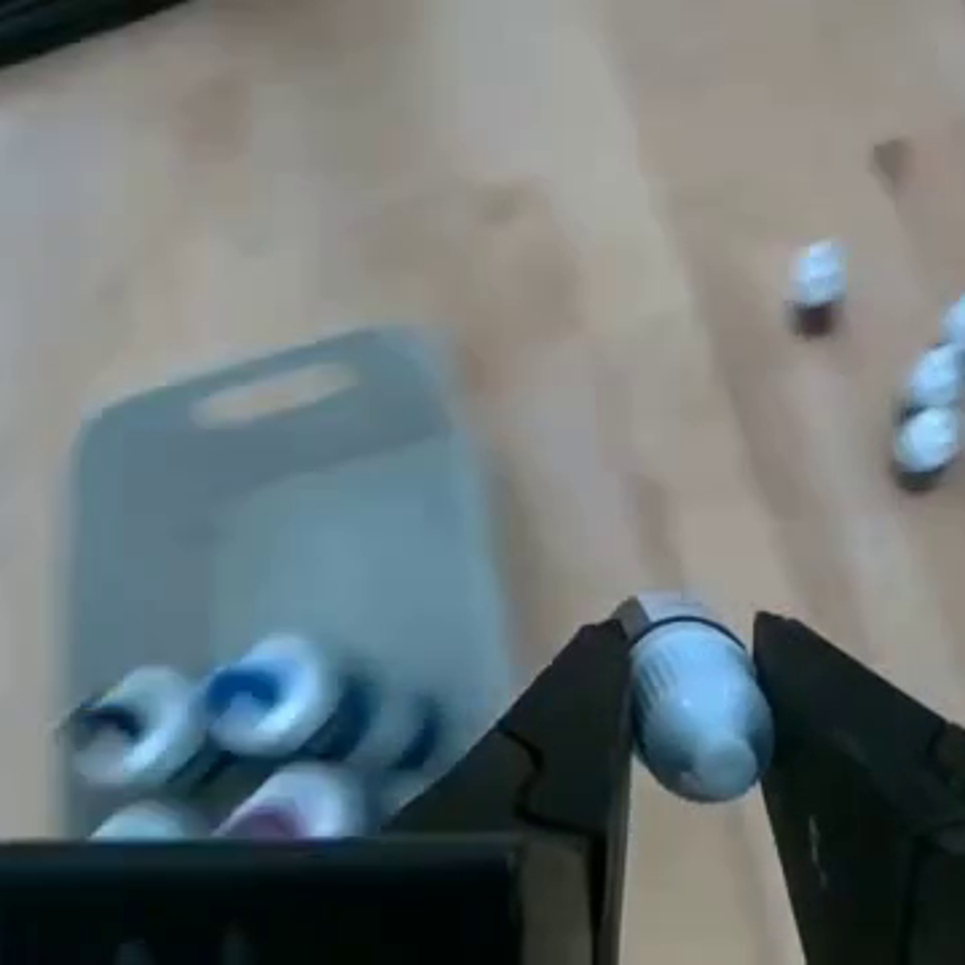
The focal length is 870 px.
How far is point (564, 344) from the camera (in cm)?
36.6
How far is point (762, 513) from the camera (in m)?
0.33
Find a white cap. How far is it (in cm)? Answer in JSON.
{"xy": [692, 711], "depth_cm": 8.7}
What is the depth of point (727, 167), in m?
0.38
